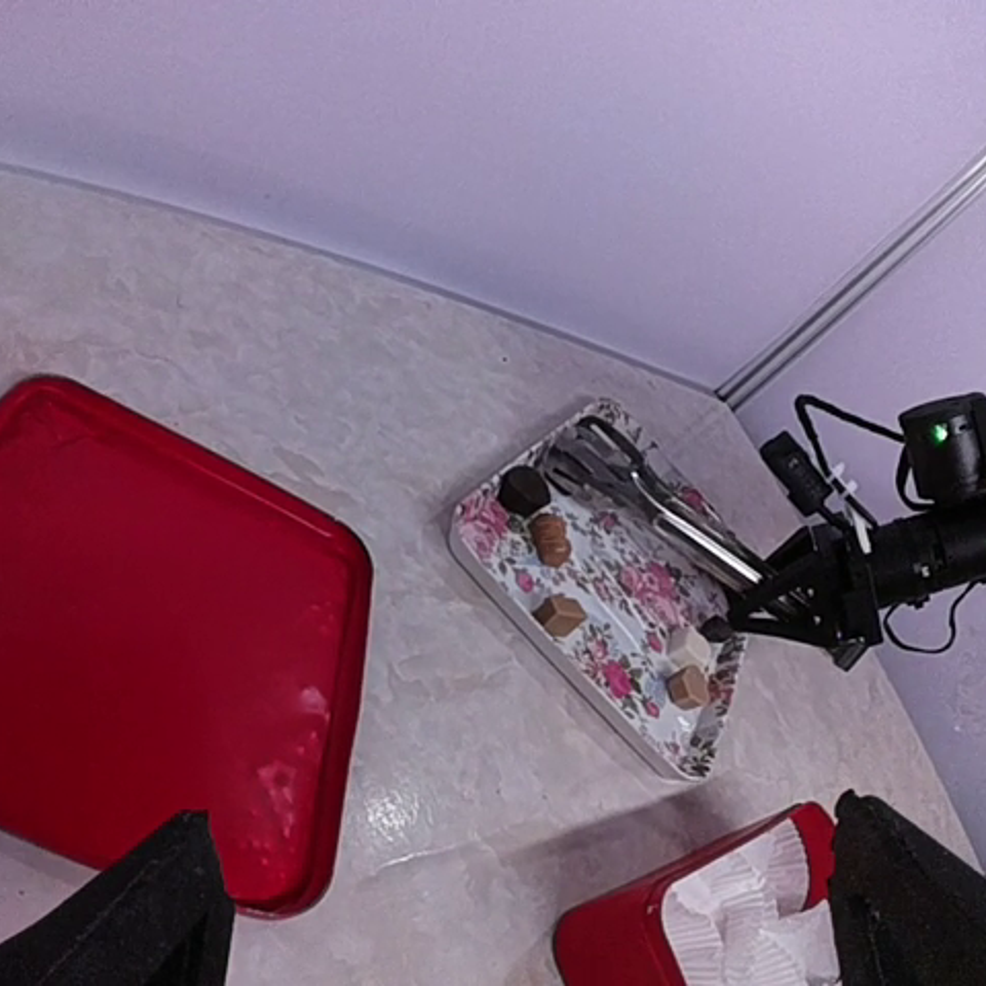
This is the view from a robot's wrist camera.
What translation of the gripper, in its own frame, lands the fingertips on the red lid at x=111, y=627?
Left by 151 millimetres, then down by 62 millimetres, then forward by 131 millimetres

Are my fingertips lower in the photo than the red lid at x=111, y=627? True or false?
True

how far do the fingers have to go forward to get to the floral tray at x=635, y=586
347 millimetres

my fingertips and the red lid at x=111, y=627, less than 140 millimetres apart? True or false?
False

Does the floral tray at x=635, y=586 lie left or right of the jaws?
Right

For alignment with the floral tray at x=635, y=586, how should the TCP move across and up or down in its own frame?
Right by 81 millimetres, then down by 183 millimetres

